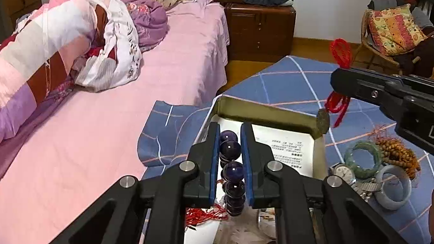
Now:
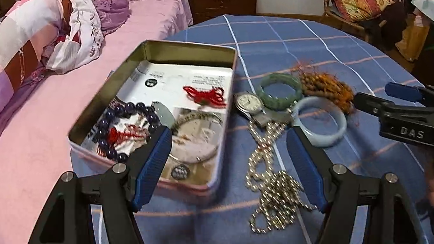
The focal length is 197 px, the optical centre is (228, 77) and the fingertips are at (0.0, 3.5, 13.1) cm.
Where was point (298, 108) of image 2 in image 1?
[380, 178]
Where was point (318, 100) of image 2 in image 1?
[394, 168]
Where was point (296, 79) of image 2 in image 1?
[374, 145]
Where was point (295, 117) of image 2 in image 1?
[379, 187]
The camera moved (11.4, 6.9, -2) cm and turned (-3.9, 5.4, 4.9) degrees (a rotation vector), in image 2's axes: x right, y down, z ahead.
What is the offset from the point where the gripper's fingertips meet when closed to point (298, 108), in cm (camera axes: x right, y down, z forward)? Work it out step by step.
In image 1: (380, 178)
Lens distortion: too large to triangulate
Depth ≈ 22.8 cm
Right of the camera ≈ 8.6 cm
Down from the camera ≈ 3.8 cm
Offset = (right, down, depth) − fingertips = (8.6, 3.8, 22.8) − (0.0, 3.5, 13.1) = (8.6, 0.3, 9.7) cm
Between the fingers? no
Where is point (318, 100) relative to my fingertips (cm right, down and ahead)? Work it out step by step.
In image 1: (394, 168)
Lens distortion: too large to triangulate
Depth ≈ 23.7 cm
Right of the camera ≈ 11.9 cm
Down from the camera ≈ 3.0 cm
Offset = (right, down, depth) − fingertips = (11.9, 3.0, 23.7) − (0.0, 3.5, 13.1) = (11.9, -0.5, 10.6) cm
Between the fingers? no
